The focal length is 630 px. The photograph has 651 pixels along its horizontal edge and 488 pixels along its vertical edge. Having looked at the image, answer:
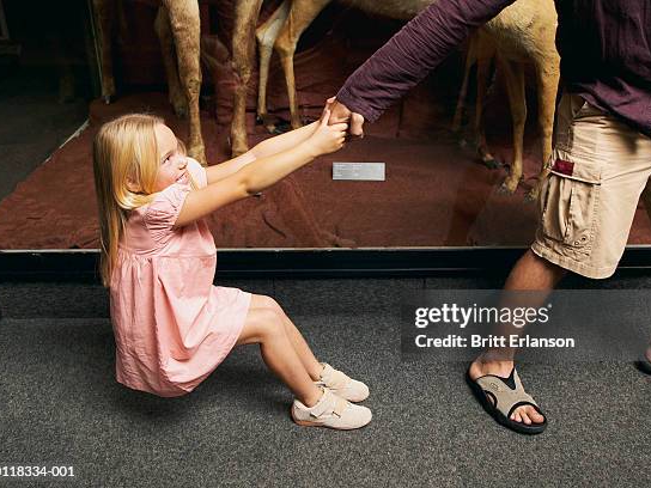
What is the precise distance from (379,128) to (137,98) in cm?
92

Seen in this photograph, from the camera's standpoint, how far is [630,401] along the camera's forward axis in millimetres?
2098

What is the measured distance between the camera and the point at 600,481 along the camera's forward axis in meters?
1.78

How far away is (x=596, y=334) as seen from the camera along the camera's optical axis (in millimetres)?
2455

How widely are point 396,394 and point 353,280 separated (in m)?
0.56

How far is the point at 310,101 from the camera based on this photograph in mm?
2364

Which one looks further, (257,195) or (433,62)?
(257,195)

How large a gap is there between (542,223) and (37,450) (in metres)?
1.66

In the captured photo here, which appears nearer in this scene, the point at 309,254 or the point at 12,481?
the point at 12,481

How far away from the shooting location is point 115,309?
1.77m

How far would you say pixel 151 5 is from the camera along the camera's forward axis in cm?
226

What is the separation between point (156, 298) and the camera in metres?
1.69

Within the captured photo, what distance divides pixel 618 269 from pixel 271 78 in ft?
5.26

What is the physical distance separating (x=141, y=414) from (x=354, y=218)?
1.05 meters

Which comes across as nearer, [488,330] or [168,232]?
[168,232]

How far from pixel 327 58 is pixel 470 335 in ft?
3.86

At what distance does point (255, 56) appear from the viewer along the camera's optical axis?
2.37 metres

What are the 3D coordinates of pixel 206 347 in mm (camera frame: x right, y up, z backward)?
(-327, -284, -1748)

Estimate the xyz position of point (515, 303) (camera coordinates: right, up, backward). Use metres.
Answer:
(0.60, -0.19, -1.99)

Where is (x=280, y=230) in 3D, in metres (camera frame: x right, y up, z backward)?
(-0.18, 0.05, -2.50)

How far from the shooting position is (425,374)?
2239 mm
